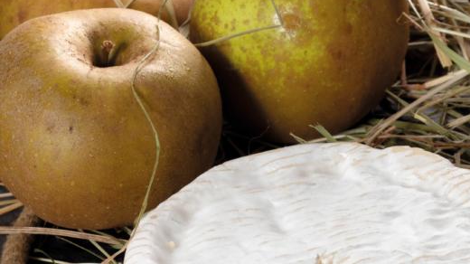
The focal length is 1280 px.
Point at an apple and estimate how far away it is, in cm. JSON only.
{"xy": [305, 42], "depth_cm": 42.8}
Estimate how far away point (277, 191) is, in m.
0.354
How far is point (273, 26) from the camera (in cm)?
42.9
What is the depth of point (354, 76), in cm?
43.5
